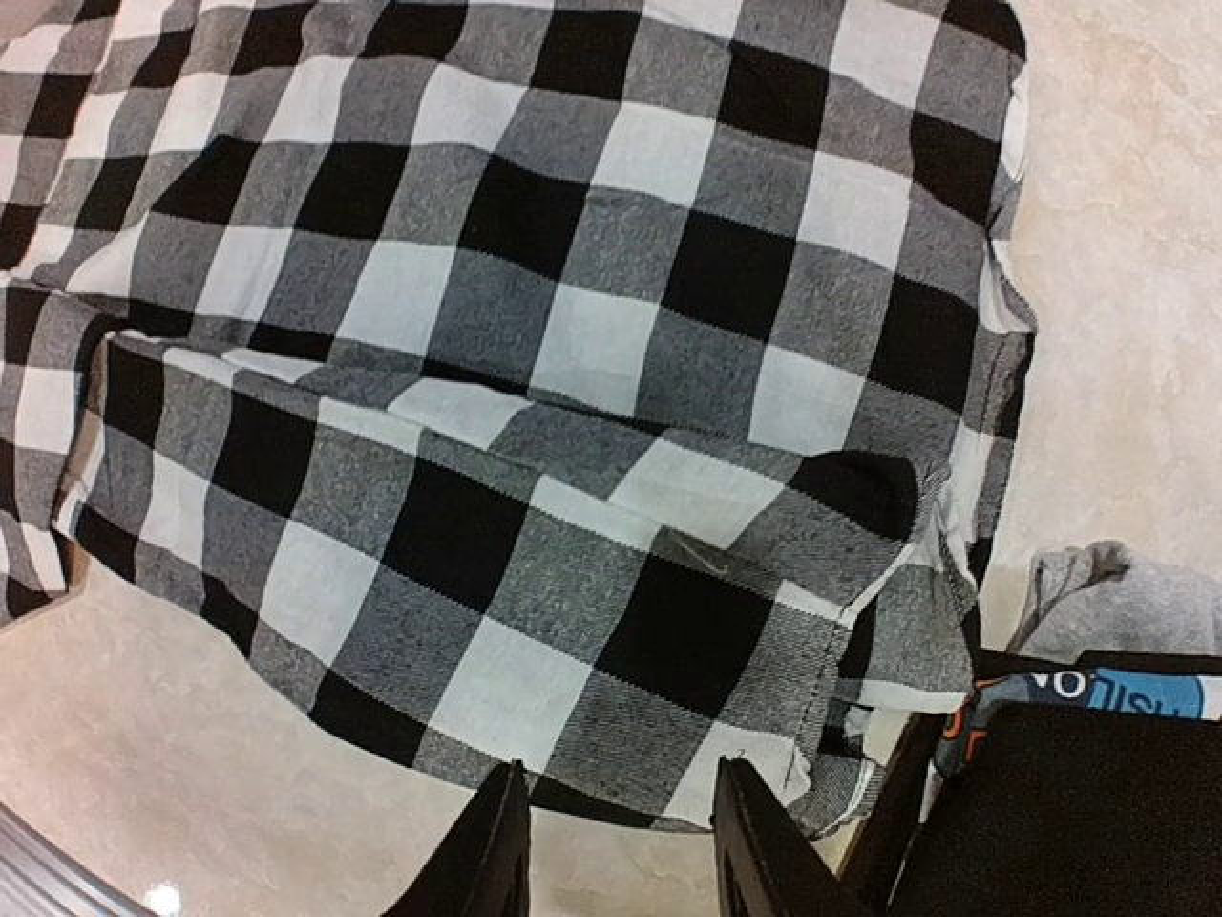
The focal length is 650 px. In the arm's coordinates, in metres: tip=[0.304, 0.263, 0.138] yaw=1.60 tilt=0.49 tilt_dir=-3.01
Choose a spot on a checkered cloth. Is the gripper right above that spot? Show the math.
Checkered cloth: at (541, 363)
Going straight down, the gripper lands at: (636, 651)
Offset right in the picture ≈ -0.031 m
Offset up in the picture ≈ 0.092 m
Picture right, in the arm's axes = (cos(yaw), sin(yaw)) = (cos(1.60), sin(1.60)) = (-0.029, 1.000)
Picture up, in the arm's axes = (-sin(yaw), cos(yaw)) = (-1.000, -0.029)
Move = offset right · picture right + offset up · picture up = -0.031 · (-0.029, 1.000) + 0.092 · (-1.000, -0.029) = (-0.091, -0.034) m
Target = tip + move = (0.304, 0.263) + (-0.091, -0.034) = (0.213, 0.229) m
Length of the move = √((-0.091)² + (-0.034)²) = 0.097 m
Lined up (within 0.02 m)? 0.097 ≥ 0.02, so no
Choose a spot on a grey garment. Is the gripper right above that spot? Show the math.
Grey garment: at (1096, 597)
Going straight down, the gripper lands at: (636, 651)
Offset right in the picture ≈ 0.162 m
Offset up in the picture ≈ 0.006 m
Picture right, in the arm's axes = (cos(yaw), sin(yaw)) = (cos(1.60), sin(1.60)) = (-0.029, 1.000)
Picture up, in the arm's axes = (-sin(yaw), cos(yaw)) = (-1.000, -0.029)
Move = offset right · picture right + offset up · picture up = 0.162 · (-0.029, 1.000) + 0.006 · (-1.000, -0.029) = (-0.011, 0.162) m
Target = tip + move = (0.304, 0.263) + (-0.011, 0.162) = (0.293, 0.425) m
Length of the move = √((-0.011)² + 0.162²) = 0.162 m
Lined up (within 0.02 m)? 0.162 ≥ 0.02, so no
